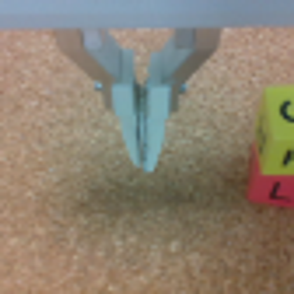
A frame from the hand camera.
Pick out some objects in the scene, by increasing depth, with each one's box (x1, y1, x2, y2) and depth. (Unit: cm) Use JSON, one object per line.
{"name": "yellow-green letter block", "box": [256, 88, 294, 175], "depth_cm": 17.5}
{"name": "red letter block", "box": [248, 144, 294, 206], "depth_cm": 21.1}

